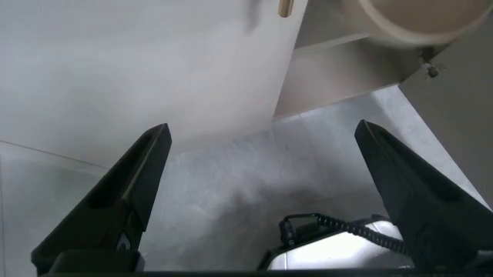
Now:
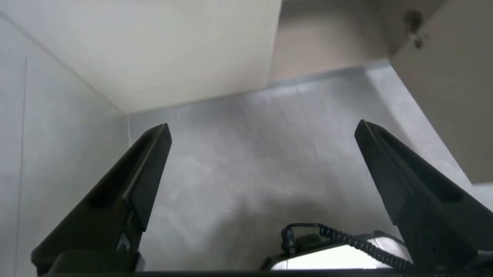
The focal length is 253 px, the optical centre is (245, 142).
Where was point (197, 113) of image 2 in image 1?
[198, 152]
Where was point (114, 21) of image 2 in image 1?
[102, 111]
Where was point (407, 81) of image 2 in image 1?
[417, 108]
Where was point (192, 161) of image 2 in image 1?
[198, 203]
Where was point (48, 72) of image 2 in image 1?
[36, 157]
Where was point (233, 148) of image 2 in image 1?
[239, 185]
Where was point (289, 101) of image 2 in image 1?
[292, 128]
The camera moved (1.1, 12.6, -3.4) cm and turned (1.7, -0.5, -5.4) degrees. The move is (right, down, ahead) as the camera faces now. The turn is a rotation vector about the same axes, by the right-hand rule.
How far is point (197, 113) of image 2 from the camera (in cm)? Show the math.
Match in image 1: (198, 152)
Lens distortion: small
Corrected for the turn = (198, 152) rotated by (-1.7, 0.5, 5.4) degrees = (199, 155)
Parallax in y = 155 - 113 = 42 px
Pixels from centre = 155 - 142 = 13 px
Depth = (focal length * move down - pixels from centre * move ahead) / parallax = (253 * 12.6 - 13 * (-3.4)) / 42 = (3187.8 - (-44.2)) / 42 = 3232 / 42 = 77.0 cm
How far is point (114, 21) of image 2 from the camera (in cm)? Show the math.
Match in image 1: (102, 111)
Lens distortion: small
Corrected for the turn = (102, 111) rotated by (-1.7, 0.5, 5.4) degrees = (109, 106)
Parallax in y = 106 - 21 = 85 px
Pixels from centre = 106 - 142 = -36 px
Depth = (focal length * move down - pixels from centre * move ahead) / parallax = (253 * 12.6 - (-36) * (-3.4)) / 85 = (3187.8 - 122.4) / 85 = 3065.4 / 85 = 36.1 cm
